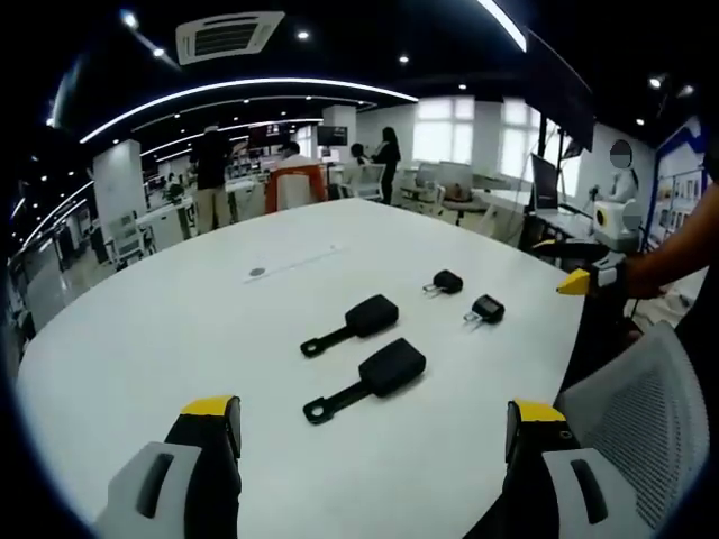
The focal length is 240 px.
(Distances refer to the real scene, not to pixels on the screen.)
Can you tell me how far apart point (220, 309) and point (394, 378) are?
0.348 metres

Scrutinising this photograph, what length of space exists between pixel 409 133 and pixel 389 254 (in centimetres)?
584.1

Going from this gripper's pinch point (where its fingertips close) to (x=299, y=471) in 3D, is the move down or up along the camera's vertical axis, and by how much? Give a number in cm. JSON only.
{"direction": "down", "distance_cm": 12.2}

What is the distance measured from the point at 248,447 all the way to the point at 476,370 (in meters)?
0.302

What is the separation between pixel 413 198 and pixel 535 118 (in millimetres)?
3220

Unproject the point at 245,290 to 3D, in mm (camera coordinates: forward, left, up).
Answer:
(452, 260, -3)

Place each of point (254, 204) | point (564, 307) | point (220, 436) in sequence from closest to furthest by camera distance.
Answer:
1. point (220, 436)
2. point (564, 307)
3. point (254, 204)

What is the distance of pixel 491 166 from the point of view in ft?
13.076

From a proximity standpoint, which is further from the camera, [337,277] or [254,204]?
[254,204]

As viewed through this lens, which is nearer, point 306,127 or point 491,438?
point 491,438

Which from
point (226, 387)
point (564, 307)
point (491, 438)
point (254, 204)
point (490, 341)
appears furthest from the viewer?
point (254, 204)

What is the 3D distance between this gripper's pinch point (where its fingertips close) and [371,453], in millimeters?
138

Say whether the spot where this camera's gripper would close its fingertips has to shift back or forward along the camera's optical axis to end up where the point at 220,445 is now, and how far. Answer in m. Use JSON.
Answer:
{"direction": "back", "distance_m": 0.058}

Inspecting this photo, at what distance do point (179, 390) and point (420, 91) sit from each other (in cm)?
637.3

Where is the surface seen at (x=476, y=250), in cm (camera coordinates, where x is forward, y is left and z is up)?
(66.4, -32.5, 11.4)

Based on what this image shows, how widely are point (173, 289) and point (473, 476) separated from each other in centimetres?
67.7

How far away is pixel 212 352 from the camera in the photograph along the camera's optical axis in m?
0.301

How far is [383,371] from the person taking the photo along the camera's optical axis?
0.267m

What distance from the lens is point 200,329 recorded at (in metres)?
0.341

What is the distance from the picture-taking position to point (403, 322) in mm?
380

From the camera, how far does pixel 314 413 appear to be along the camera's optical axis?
0.236 meters

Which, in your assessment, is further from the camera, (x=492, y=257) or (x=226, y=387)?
(x=492, y=257)

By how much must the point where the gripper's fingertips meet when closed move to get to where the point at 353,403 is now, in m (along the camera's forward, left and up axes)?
(0.138, 0.022, -0.075)

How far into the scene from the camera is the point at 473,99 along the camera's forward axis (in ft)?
11.676

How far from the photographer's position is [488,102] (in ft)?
11.118

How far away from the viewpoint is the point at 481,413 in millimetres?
233

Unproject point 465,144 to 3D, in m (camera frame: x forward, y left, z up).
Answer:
(4.176, -2.084, 3.137)
